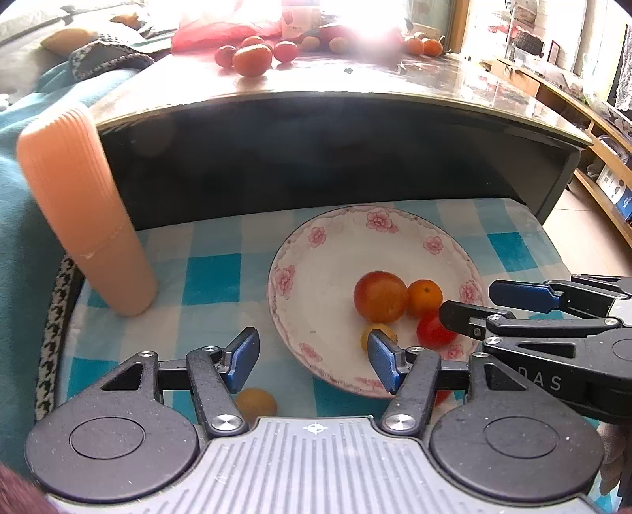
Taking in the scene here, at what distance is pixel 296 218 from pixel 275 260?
8.7 cm

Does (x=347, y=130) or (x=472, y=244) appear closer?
(x=347, y=130)

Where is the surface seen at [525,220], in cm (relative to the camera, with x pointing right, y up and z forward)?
(28.7, 6.4, 32.9)

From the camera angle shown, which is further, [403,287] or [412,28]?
[412,28]

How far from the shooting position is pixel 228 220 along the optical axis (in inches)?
12.33

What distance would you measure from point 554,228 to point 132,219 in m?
1.180

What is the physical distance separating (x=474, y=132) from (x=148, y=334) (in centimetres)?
37.6

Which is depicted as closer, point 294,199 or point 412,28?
point 294,199

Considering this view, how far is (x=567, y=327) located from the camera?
9.3 cm

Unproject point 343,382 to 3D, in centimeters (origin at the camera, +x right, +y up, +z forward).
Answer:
(1.9, -7.6, 18.6)

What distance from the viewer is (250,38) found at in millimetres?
285

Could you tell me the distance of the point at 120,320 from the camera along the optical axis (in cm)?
23.4

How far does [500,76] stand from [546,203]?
1.497 m

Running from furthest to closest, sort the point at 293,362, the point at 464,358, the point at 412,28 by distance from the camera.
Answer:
1. the point at 412,28
2. the point at 293,362
3. the point at 464,358

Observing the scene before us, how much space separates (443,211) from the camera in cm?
32.7

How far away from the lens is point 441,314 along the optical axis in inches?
7.11

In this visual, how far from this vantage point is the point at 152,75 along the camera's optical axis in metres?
0.301

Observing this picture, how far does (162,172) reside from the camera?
0.820ft

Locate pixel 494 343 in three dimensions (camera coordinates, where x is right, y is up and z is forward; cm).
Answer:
(7.7, -3.3, 10.8)

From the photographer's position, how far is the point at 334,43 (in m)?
0.335

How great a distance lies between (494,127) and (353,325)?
0.836 ft

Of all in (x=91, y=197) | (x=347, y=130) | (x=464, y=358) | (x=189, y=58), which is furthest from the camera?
(x=189, y=58)

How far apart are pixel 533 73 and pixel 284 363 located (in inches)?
69.79
